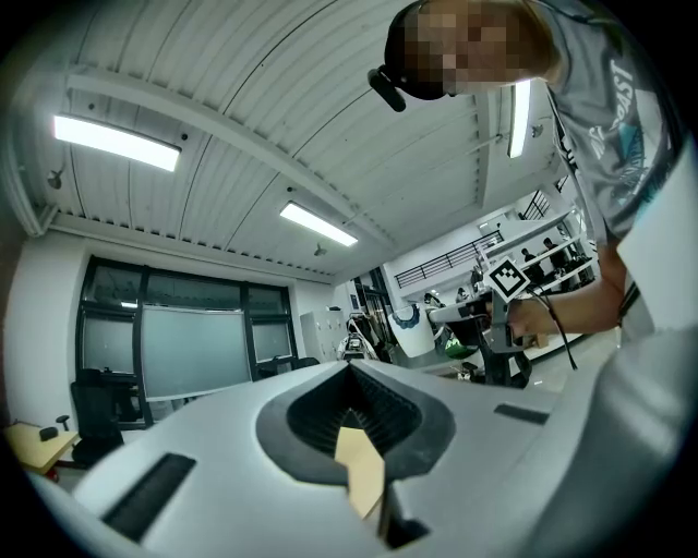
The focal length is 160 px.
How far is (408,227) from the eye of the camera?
2990mm

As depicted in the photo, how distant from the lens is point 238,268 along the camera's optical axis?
246.5 centimetres

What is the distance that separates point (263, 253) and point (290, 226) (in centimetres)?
85.7

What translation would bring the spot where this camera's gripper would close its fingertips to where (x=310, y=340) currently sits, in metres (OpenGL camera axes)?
(-0.775, -1.098, -2.821)

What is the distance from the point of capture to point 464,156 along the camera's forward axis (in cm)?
159.9

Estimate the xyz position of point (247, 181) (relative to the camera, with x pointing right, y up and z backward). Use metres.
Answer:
(-1.094, 1.033, -1.408)

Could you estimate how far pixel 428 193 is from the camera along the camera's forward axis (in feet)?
7.213

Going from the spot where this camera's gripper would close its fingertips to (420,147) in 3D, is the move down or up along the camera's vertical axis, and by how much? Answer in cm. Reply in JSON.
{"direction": "up", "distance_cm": 153.9}

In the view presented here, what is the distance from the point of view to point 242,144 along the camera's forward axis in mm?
926

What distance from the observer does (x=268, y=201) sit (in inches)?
68.34

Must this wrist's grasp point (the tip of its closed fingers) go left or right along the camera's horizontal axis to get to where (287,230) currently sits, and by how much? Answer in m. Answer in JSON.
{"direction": "left", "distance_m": 0.968}

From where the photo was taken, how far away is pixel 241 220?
1.872 metres

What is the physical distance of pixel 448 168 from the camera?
1.783 m

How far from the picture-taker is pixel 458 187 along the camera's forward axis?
2161mm

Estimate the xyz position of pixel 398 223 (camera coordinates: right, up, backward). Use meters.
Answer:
(0.861, 1.010, -2.834)

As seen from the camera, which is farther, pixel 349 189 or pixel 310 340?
pixel 310 340

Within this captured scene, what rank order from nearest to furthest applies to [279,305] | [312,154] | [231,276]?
[312,154] < [231,276] < [279,305]

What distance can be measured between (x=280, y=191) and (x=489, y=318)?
208.0cm

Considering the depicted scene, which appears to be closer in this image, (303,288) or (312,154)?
(312,154)

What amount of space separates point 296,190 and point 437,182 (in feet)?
6.402

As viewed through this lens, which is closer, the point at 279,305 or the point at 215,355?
the point at 215,355

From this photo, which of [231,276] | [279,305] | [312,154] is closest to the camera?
[312,154]

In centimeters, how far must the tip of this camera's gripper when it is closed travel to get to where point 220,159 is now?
195.3

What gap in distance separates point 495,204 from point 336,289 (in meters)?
4.231

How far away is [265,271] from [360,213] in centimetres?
201.8

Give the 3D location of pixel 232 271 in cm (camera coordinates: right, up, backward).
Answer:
(-199.2, 12.7, -242.1)

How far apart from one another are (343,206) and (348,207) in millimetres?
107
